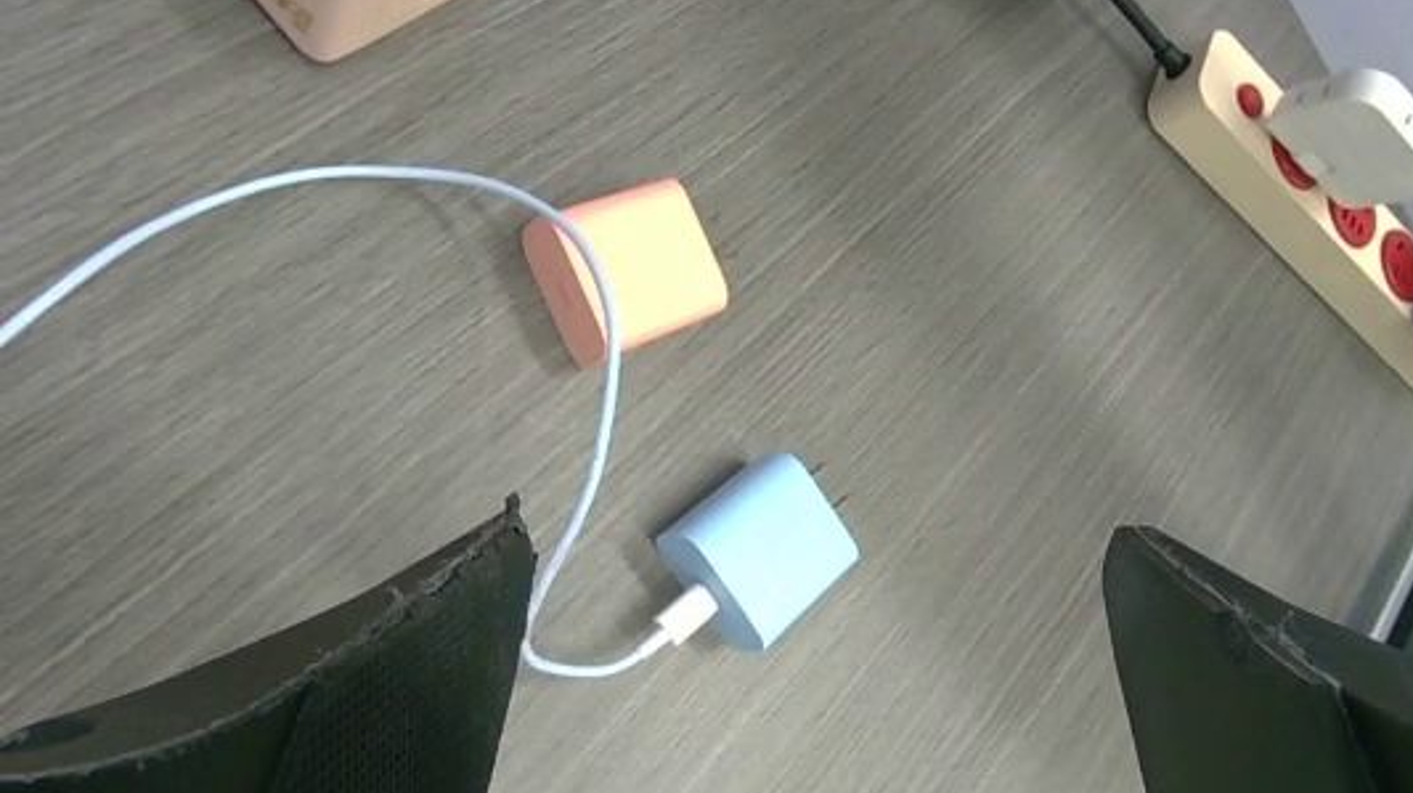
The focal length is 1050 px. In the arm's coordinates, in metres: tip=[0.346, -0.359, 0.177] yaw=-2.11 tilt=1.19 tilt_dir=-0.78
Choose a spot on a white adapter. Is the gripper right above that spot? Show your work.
White adapter: pixel (1353, 125)
Going straight down, the gripper lands at: (522, 608)
Error right in the image ≈ 0.304 m
Error up in the image ≈ 0.203 m
Image right, in the arm's axes = (cos(yaw), sin(yaw)) = (cos(-2.11), sin(-2.11)) = (-0.513, -0.858)
Image up, in the arm's axes = (-sin(yaw), cos(yaw)) = (0.858, -0.513)
Move = error right × image right + error up × image up = 0.304 × (-0.513, -0.858) + 0.203 × (0.858, -0.513) = (0.018, -0.365) m
New position = tip + move = (0.346, -0.359) + (0.018, -0.365) = (0.364, -0.724) m
Length of the move = √(0.018² + (-0.365)²) = 0.365 m
Lined up (within 0.02 m)? 0.365 ≥ 0.02, so no
